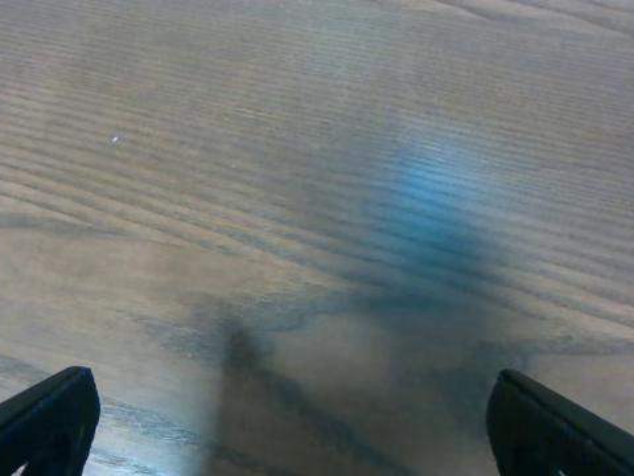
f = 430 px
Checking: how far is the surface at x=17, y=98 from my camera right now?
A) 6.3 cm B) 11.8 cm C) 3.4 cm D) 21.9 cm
D
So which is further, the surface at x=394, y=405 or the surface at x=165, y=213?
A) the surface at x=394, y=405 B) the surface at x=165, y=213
B
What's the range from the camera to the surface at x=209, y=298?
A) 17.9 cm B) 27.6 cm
A
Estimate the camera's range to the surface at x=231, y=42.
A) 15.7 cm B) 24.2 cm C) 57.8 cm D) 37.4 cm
B
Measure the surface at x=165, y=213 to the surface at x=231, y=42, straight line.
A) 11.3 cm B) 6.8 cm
A
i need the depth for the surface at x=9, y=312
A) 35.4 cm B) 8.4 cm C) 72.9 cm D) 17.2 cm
D
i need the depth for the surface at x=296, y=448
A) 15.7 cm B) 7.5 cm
A
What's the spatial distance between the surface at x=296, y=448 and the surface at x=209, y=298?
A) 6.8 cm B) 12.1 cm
A
